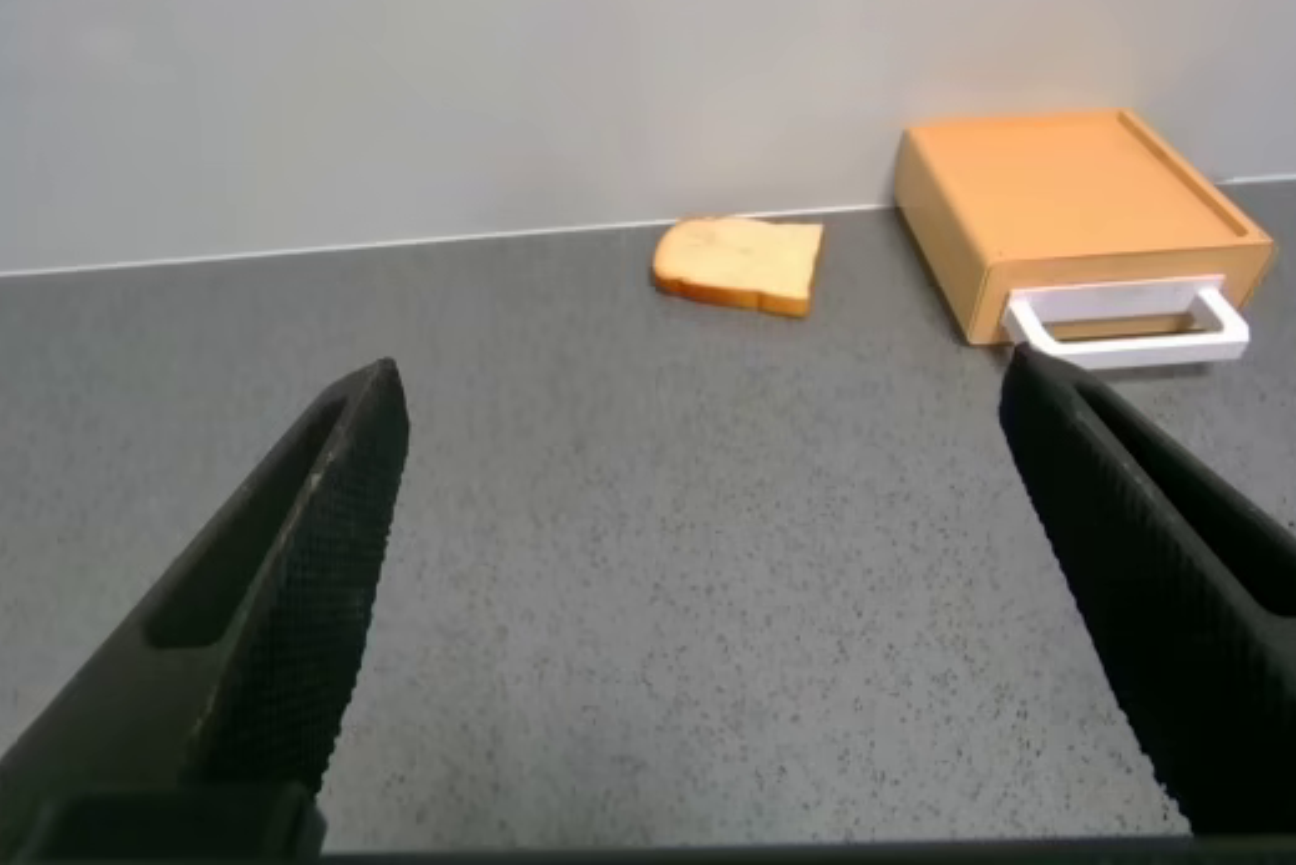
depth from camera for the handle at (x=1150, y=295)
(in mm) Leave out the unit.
556
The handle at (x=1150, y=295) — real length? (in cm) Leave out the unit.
15.2
